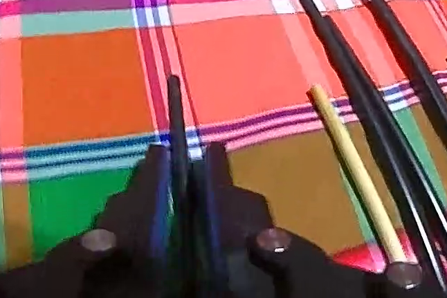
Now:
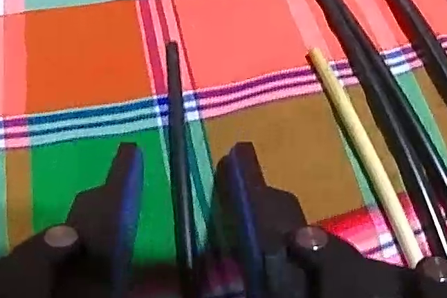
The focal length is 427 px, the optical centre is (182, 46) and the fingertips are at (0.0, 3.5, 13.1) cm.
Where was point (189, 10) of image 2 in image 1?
[190, 42]
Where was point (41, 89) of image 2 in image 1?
[38, 120]
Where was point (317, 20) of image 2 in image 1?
[318, 55]
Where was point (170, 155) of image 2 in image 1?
[173, 192]
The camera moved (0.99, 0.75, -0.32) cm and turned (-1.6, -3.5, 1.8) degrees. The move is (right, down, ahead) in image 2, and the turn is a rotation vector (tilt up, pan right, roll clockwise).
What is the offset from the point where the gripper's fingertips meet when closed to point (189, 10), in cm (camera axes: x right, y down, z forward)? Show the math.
In image 1: (190, 42)
Lens distortion: small
Corrected for the turn = (190, 42) rotated by (1.6, 3.5, -1.8) degrees = (216, 29)
Disparity in x = 216 - 189 = 27 px
Pixels from centre = 216 - 182 = 34 px
Depth = (focal length * move right - pixels from centre * move ahead) / disparity = (427 * 0.99 - 34 * (-0.32)) / 27 = (422.73 - (-10.88)) / 27 = 433.61 / 27 = 16.1 cm
Right of the camera = (x - centre x) * depth / focal length = (189 - 182) * 16.1 / 427 = 0.3 cm
Down from the camera = (y - centre y) * depth / focal length = (10 - 46) * 16.1 / 427 = -1.4 cm
From the fingertips = (right, down, depth) - fingertips = (0.3, -1.4, 16.1) - (0.0, 3.5, 13.1) = (0.3, -4.9, 3.0) cm
If I closed now, would that point be between the fingertips? no
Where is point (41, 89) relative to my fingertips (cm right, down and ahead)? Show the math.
In image 1: (38, 120)
Lens distortion: small
Corrected for the turn = (38, 120) rotated by (1.6, 3.5, -1.8) degrees = (69, 111)
Disparity in x = 69 - 41 = 28 px
Pixels from centre = 69 - 182 = -113 px
Depth = (focal length * move right - pixels from centre * move ahead) / disparity = (427 * 0.99 - (-113) * (-0.32)) / 28 = (422.73 - 36.16) / 28 = 386.57 / 28 = 13.8 cm
Right of the camera ≈ -4.8 cm
Down from the camera ≈ 1.4 cm
From the fingertips = (right, down, depth) - fingertips = (-4.8, 1.4, 13.8) - (0.0, 3.5, 13.1) = (-4.8, -2.1, 0.7) cm
If I closed now, would that point be between the fingertips? maybe
